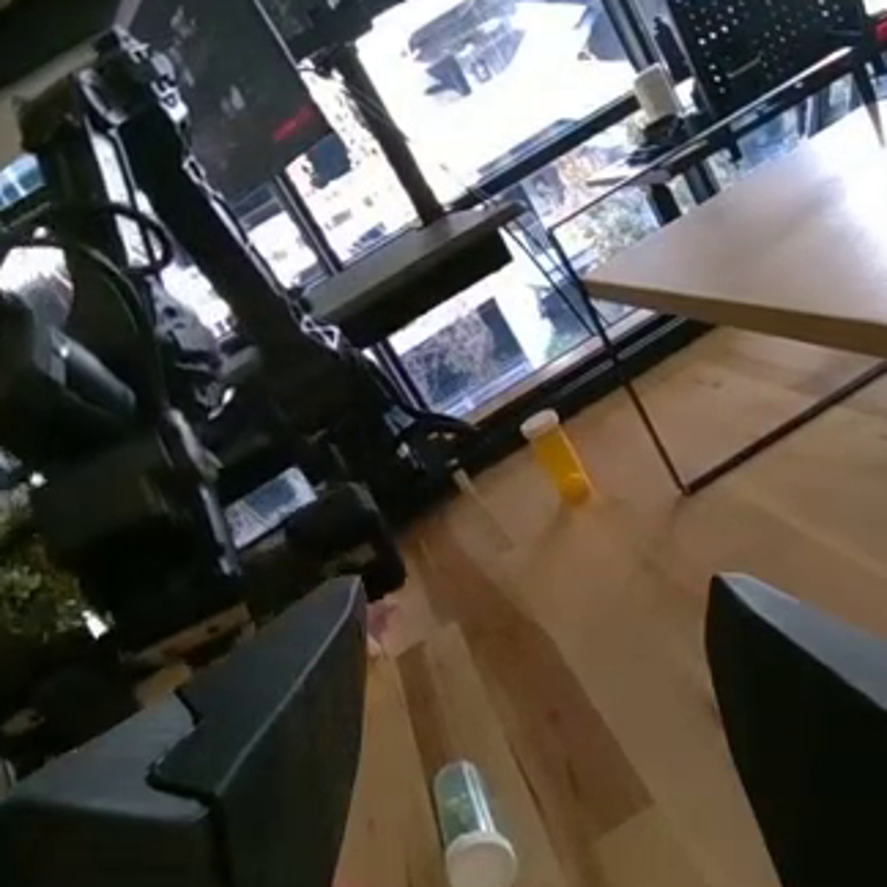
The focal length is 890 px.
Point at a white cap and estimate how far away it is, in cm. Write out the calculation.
Location: (483, 855)
Edge pixels: (447, 867), (516, 867)
Apparent span = 516 − 447 = 69 px
Physical span ≈ 2.6 cm
Distance from the camera = focal length × physical span ÷ apparent span = 890 × 2.6 ÷ 69 = 33.5 cm
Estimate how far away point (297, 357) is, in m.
0.73
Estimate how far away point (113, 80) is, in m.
0.58
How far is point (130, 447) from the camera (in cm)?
38.3
